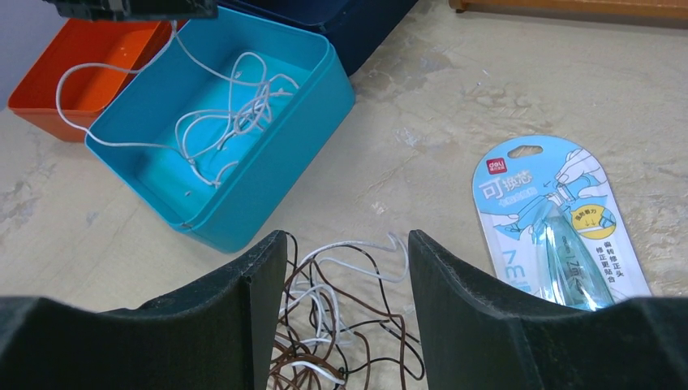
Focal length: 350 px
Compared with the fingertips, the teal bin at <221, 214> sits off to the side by 9.0 cm left.
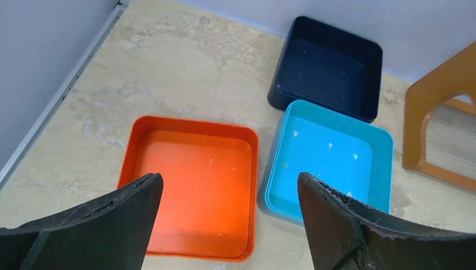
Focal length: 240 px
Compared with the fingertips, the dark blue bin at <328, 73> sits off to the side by 18.6 cm right.
